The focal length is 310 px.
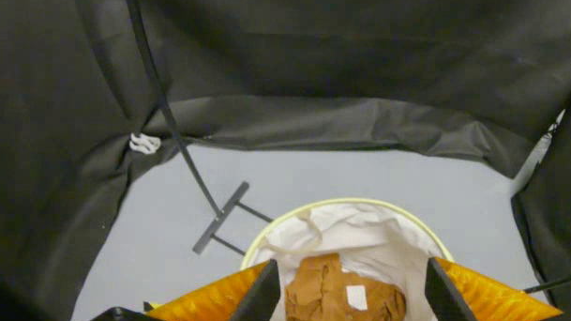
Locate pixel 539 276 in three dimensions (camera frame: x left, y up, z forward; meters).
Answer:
(-0.701, -0.423, 0.582)

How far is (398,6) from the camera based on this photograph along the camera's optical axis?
52.3 cm

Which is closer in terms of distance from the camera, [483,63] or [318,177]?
[483,63]

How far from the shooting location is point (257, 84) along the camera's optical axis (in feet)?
2.543

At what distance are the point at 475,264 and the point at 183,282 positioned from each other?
781 millimetres

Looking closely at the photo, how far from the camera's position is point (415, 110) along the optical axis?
769 millimetres

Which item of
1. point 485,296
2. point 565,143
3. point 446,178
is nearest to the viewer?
point 485,296

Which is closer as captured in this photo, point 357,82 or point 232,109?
point 357,82

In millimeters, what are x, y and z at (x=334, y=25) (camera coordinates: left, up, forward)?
(-95, 335, 593)

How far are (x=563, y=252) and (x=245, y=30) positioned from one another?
1.076 meters

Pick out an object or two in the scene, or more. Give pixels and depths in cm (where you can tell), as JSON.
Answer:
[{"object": "round white laundry hamper", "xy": [416, 242]}, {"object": "brown garment", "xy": [344, 303]}, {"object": "grey floor", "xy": [360, 178], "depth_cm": 85.7}, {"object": "black clothes-rack pole", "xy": [154, 66]}]

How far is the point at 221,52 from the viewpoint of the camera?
0.701m

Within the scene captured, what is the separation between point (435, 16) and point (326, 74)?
0.310m

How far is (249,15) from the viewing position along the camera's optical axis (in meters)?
0.602

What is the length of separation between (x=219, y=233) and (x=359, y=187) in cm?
42.4

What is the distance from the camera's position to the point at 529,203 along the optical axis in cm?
67.1

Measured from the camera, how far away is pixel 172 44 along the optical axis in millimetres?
696

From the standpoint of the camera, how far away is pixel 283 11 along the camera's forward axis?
58.3 centimetres
